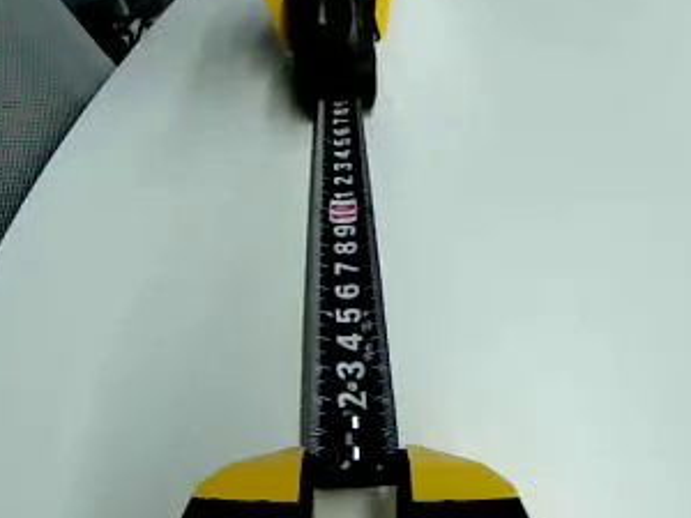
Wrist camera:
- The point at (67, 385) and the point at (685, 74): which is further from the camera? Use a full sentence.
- Comparing how far the point at (67, 385) and the point at (685, 74) are from the camera, the farther is the point at (685, 74).
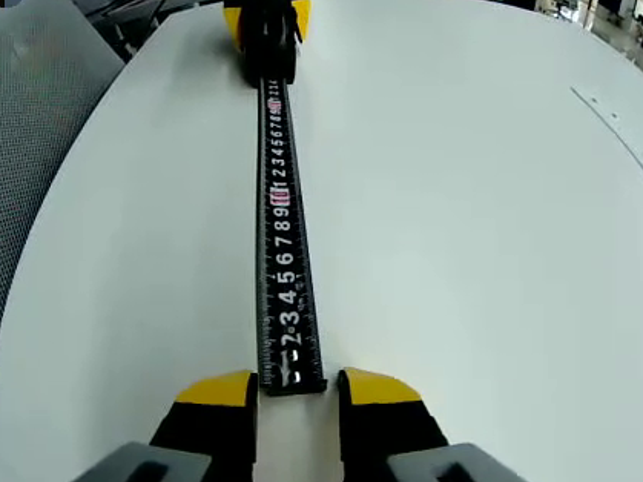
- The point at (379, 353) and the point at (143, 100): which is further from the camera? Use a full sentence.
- Comparing how far the point at (379, 353) and the point at (143, 100) are from the camera, the farther is the point at (143, 100).
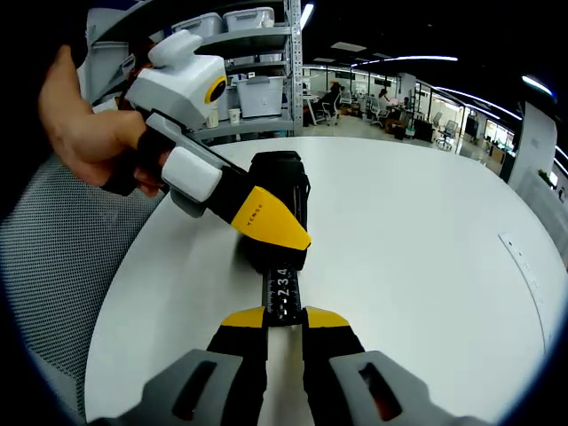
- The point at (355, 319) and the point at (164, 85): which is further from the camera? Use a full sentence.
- Comparing how far the point at (355, 319) and the point at (164, 85) are from the camera, the farther is the point at (355, 319).
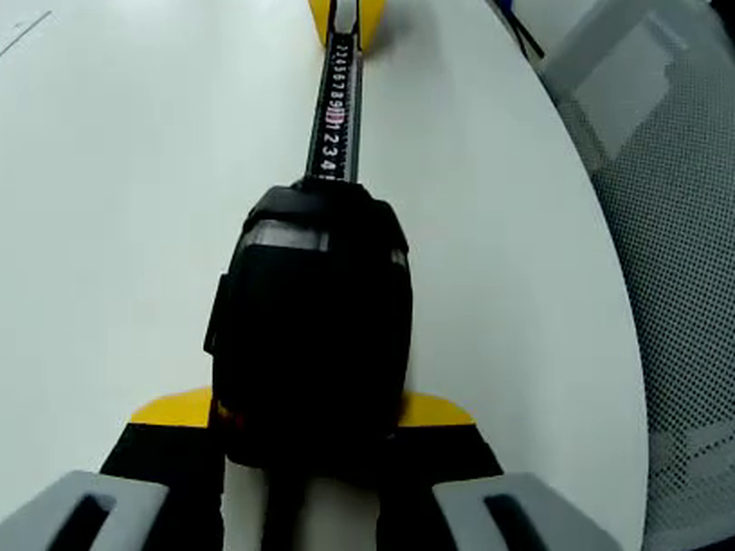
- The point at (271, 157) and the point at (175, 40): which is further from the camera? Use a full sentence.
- Comparing how far the point at (271, 157) and the point at (175, 40) are from the camera, the farther is the point at (175, 40).
